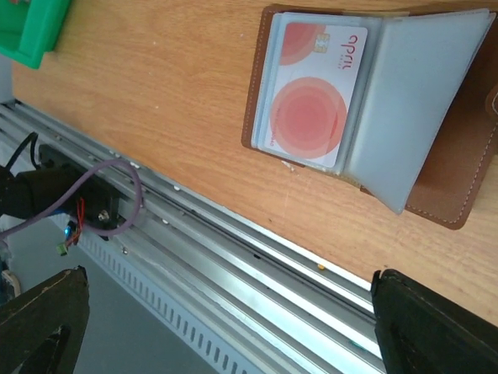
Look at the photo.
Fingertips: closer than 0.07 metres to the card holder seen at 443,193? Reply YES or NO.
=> NO.
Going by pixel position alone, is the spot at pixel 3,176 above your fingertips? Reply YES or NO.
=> YES.
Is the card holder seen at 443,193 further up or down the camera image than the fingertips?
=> Up.
